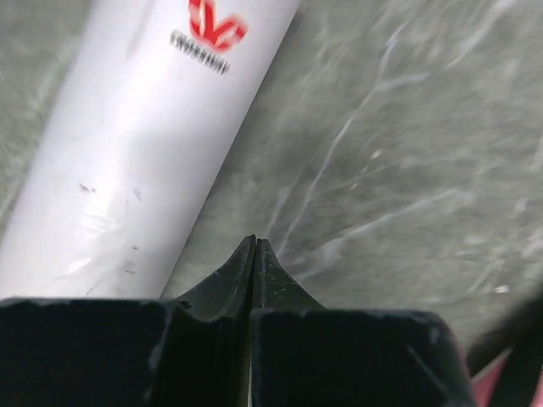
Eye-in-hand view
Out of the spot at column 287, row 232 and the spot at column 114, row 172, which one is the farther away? spot at column 287, row 232
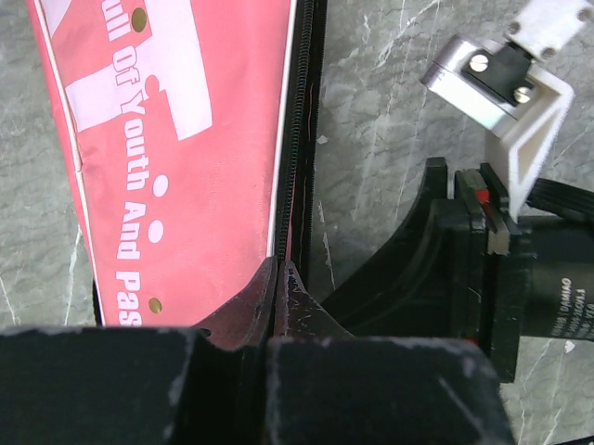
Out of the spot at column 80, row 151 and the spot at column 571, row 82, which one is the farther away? spot at column 571, row 82
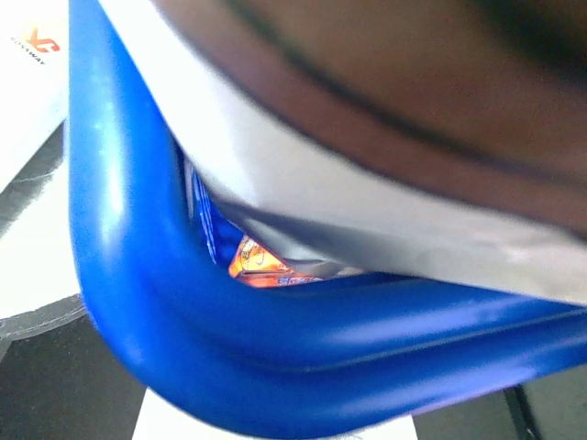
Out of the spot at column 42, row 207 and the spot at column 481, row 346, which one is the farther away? spot at column 42, row 207
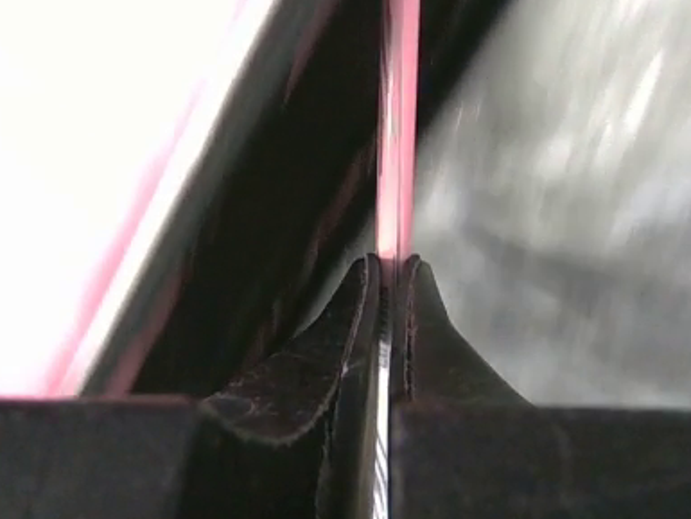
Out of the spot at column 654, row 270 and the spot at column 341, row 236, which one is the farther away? spot at column 341, row 236
